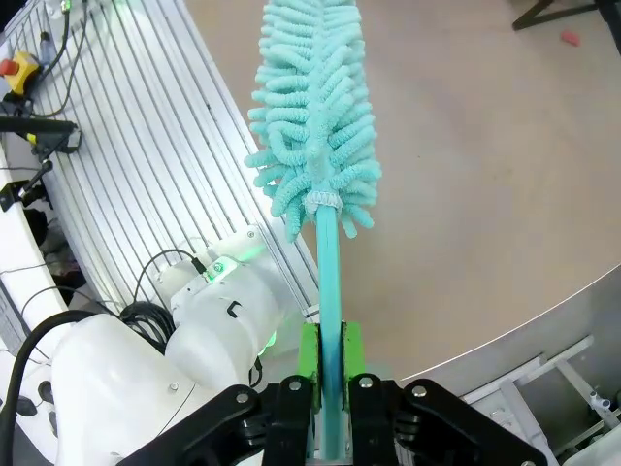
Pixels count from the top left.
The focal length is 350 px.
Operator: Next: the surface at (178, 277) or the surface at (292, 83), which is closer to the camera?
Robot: surface at (292, 83)
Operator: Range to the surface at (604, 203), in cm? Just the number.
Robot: 35
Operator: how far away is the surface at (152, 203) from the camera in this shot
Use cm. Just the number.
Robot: 63
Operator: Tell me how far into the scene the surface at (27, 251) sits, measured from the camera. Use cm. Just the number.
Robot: 59
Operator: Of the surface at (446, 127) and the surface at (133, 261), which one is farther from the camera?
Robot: surface at (133, 261)
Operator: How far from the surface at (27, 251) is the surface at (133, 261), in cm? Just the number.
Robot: 25
